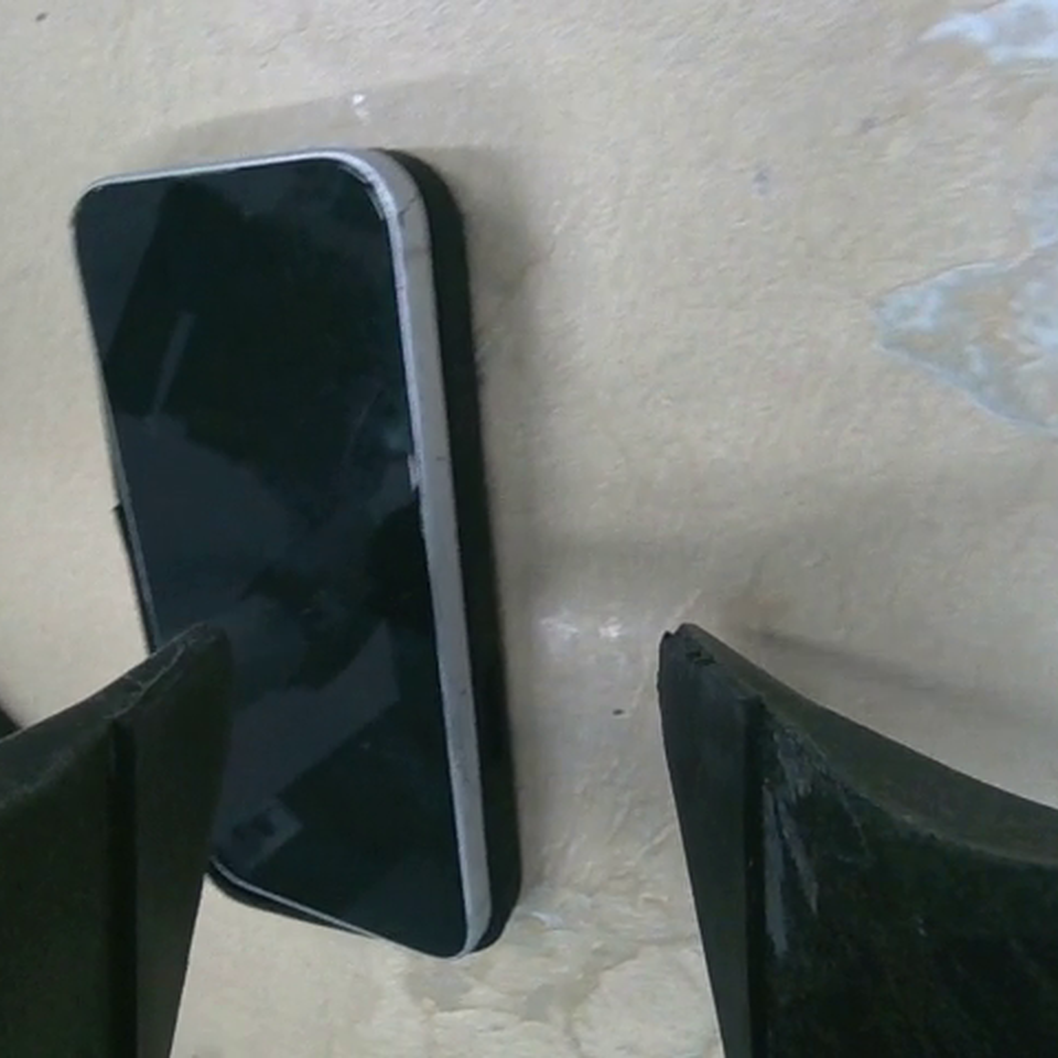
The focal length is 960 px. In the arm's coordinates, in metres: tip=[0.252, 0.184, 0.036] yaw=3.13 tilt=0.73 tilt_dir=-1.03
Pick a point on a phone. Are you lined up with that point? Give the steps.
Phone: at (272, 265)
Going straight down, the gripper lands at: (479, 616)
Error right in the picture ≈ -0.032 m
Error up in the picture ≈ 0.056 m
Picture right, in the arm's axes = (cos(yaw), sin(yaw)) = (cos(3.13), sin(3.13)) = (-1.000, 0.012)
Picture up, in the arm's axes = (-sin(yaw), cos(yaw)) = (-0.012, -1.000)
Move = error right × picture right + error up × picture up = -0.032 × (-1.000, 0.012) + 0.056 × (-0.012, -1.000) = (0.031, -0.056) m
Target = tip + move = (0.252, 0.184) + (0.031, -0.056) = (0.283, 0.128) m
Distance to move = √(0.031² + (-0.056)²) = 0.064 m
Lined up (within 0.02 m)? 0.064 ≥ 0.02, so no
